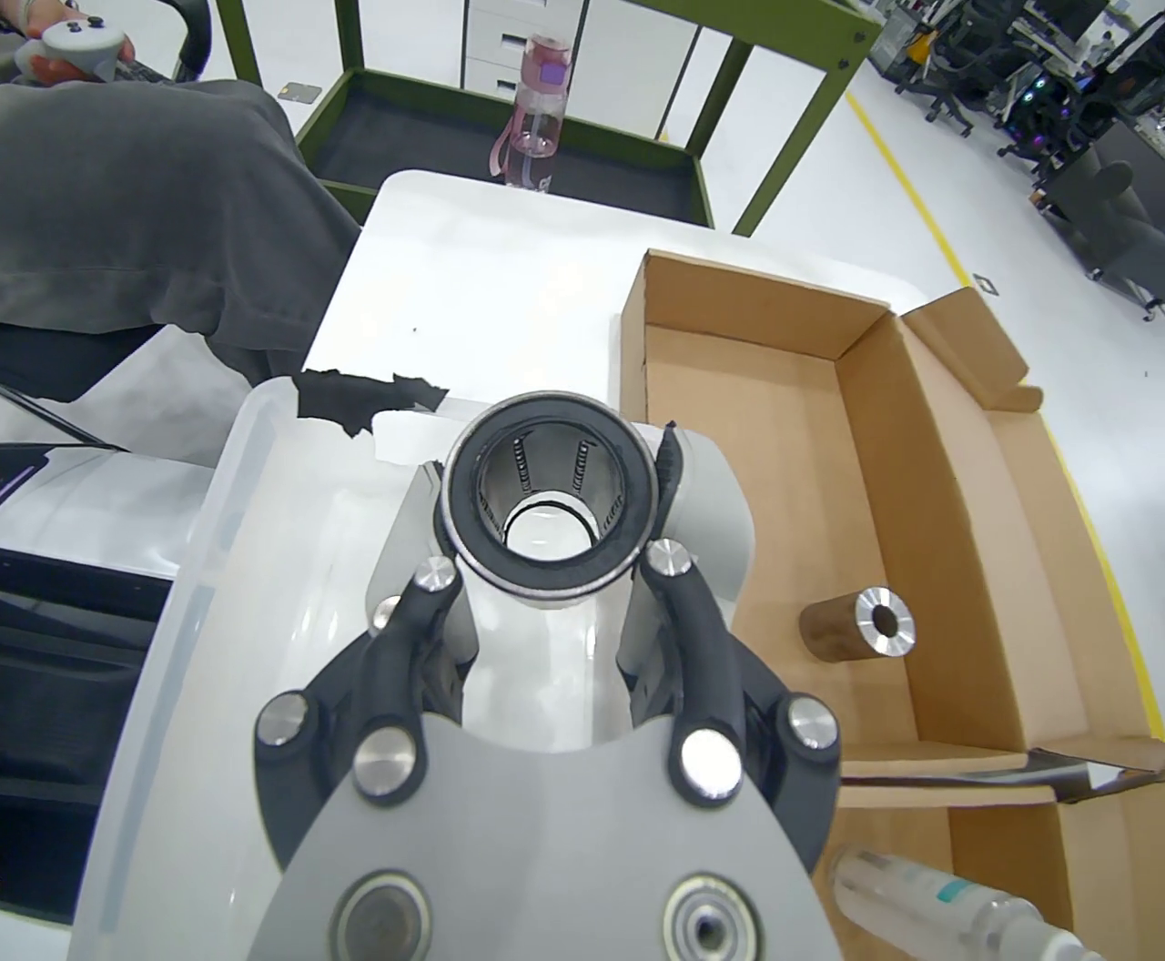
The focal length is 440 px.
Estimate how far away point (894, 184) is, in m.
2.02
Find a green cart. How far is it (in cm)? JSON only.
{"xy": [607, 142], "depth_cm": 80.3}
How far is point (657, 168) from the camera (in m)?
0.84
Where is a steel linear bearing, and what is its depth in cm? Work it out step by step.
Pixel: (545, 578)
Opposite edges: (495, 587), (603, 404)
Size in pixels = sqrt((603 - 495)^2 + (587 - 404)^2) = 212 px
True size: about 5.2 cm
Distance from the camera = focal length * true size / size in pixels = 440 * 5.2 / 212 = 10.8 cm
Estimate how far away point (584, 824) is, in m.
0.05
